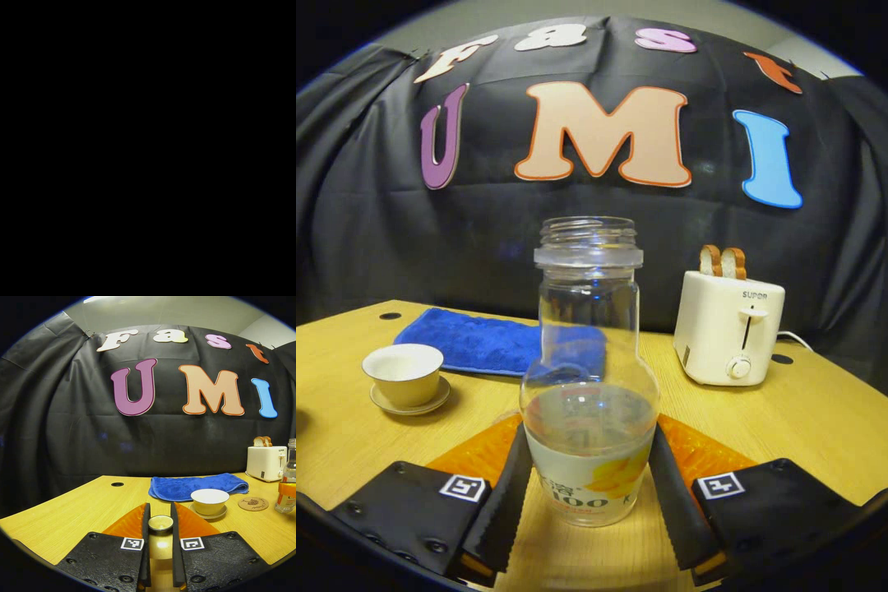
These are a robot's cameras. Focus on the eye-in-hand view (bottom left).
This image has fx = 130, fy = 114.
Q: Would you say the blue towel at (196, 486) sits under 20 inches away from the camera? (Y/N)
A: Y
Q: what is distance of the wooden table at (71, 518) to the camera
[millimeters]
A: 218 millimeters
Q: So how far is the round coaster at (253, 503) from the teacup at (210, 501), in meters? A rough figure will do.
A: 0.15 meters
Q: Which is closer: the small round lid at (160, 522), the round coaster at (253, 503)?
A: the small round lid
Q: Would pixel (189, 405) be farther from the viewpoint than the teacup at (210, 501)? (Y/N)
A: Y
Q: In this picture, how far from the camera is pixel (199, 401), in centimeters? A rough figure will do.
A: 56 centimeters
